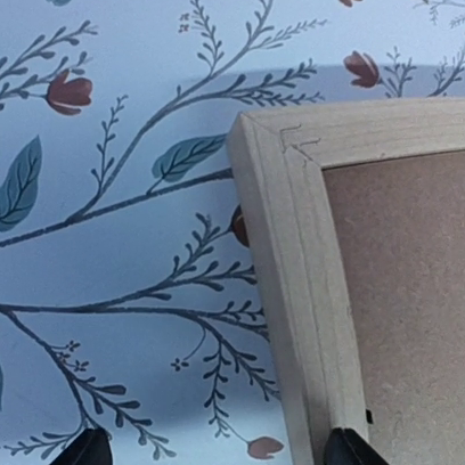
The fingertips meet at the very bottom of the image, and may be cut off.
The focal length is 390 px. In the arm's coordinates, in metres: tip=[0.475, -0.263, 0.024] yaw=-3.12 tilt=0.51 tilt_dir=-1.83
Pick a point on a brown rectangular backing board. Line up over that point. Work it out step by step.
Brown rectangular backing board: pixel (463, 244)
Where the gripper would land: (208, 419)
Offset right in the picture ≈ 0.086 m
Offset up in the picture ≈ 0.056 m
Picture right, in the arm's axes = (cos(yaw), sin(yaw)) = (cos(-3.12), sin(-3.12)) = (-1.000, -0.022)
Picture up, in the arm's axes = (-sin(yaw), cos(yaw)) = (0.022, -1.000)
Move = offset right · picture right + offset up · picture up = 0.086 · (-1.000, -0.022) + 0.056 · (0.022, -1.000) = (-0.085, -0.058) m
New position = tip + move = (0.475, -0.263) + (-0.085, -0.058) = (0.390, -0.321) m
Length of the move = √((-0.085)² + (-0.058)²) = 0.103 m
Lined up before moving (within 0.02 m)? 0.103 ≥ 0.02, so no
